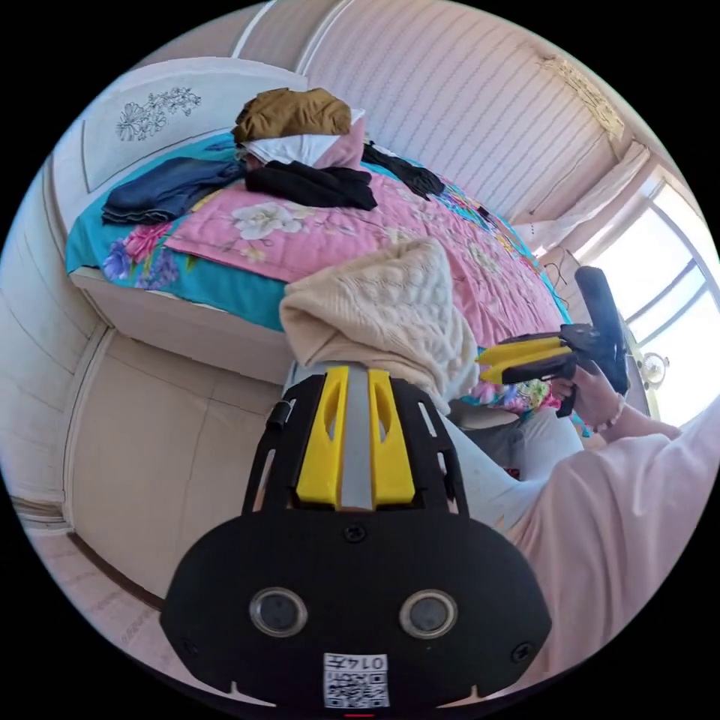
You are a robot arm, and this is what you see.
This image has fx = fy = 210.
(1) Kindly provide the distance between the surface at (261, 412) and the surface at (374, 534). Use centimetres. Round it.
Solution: 78 cm.
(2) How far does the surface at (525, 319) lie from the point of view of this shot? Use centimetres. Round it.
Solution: 54 cm.
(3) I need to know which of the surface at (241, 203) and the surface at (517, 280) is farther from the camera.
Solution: The surface at (517, 280).
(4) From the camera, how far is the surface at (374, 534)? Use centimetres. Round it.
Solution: 5 cm.
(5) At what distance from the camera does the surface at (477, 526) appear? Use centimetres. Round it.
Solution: 4 cm.
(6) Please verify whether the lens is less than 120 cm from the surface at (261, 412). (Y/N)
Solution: Y.
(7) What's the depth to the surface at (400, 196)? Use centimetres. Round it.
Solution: 62 cm.
